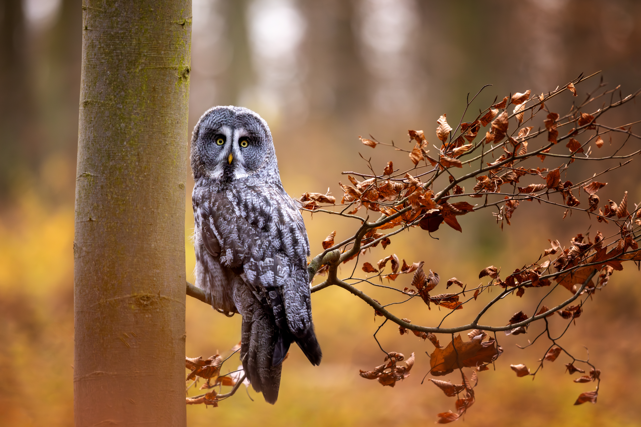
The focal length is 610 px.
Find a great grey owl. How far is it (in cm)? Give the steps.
Pixel: (250, 242)
Endpoints: (219, 106), (275, 398)
Size in the image = sqrt((275 - 219)**2 + (398 - 106)**2) = 297 px
Physical size ~ 62.2 cm
Distance = focal length * physical size / size in the image = 610 * 62.2 / 297 = 127.8 cm
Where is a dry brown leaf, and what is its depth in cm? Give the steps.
Pixel: (463, 355)
Endpoints: (429, 363), (500, 346)
Size in the image = sqrt((500 - 429)**2 + (363 - 346)**2) = 73 px
Physical size ~ 12.6 cm
Distance = focal length * physical size / size in the image = 610 * 12.6 / 73 = 105.3 cm
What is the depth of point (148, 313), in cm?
92.6
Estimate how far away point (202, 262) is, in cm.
133.2
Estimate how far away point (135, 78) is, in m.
0.929
